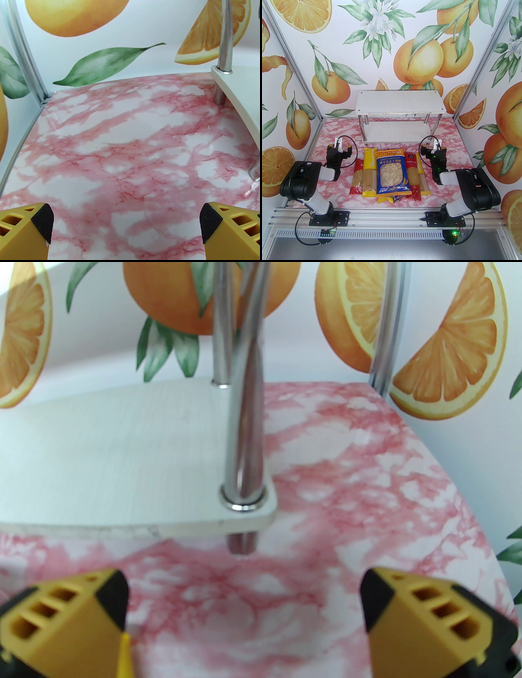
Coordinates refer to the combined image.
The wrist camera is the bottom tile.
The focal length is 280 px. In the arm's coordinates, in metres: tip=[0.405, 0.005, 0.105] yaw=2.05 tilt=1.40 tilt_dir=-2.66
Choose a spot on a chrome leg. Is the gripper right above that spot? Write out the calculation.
Chrome leg: at (245, 425)
Going straight down, the gripper lands at: (246, 647)
Gap right in the picture ≈ -0.003 m
Gap up in the picture ≈ 0.069 m
Picture right, in the arm's axes = (cos(yaw), sin(yaw)) = (cos(2.05), sin(2.05)) = (-0.461, 0.887)
Picture up, in the arm's axes = (-sin(yaw), cos(yaw)) = (-0.887, -0.461)
Move = gap right × picture right + gap up × picture up = -0.003 × (-0.461, 0.887) + 0.069 × (-0.887, -0.461) = (-0.060, -0.034) m
New position = tip + move = (0.405, 0.005) + (-0.060, -0.034) = (0.345, -0.029) m
Length of the move = √((-0.060)² + (-0.034)²) = 0.069 m
Lined up (within 0.02 m)? 0.069 ≥ 0.02, so no
